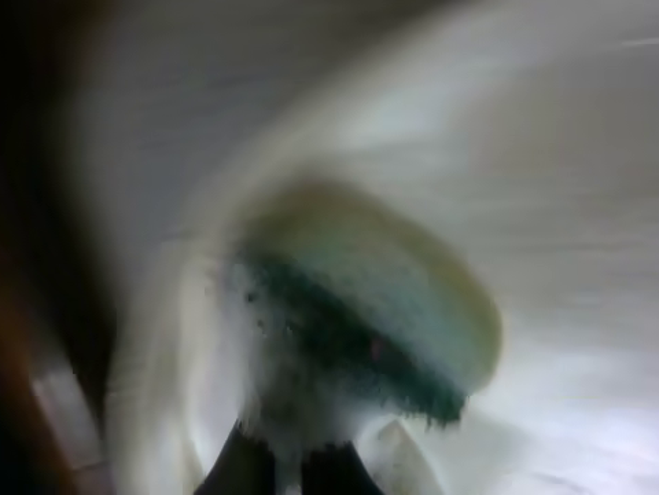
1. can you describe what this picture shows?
a blurry close-up of a pale, rounded thing with a dark green speckled band across it, against a whitish background, with dark gripper tips at the bottom edge.
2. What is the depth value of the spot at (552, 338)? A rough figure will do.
9 centimeters
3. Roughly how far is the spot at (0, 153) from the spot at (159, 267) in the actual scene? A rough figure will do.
4 centimeters
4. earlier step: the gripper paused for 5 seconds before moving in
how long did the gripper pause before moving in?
5 seconds
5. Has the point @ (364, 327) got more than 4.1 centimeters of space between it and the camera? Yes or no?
yes
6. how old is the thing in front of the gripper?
can't tell from a photo
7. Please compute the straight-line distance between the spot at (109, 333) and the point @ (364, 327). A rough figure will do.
6 centimeters
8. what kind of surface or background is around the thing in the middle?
it's a pale, whitish surface that's too blurry to make out clearly, with a dark area on the left.
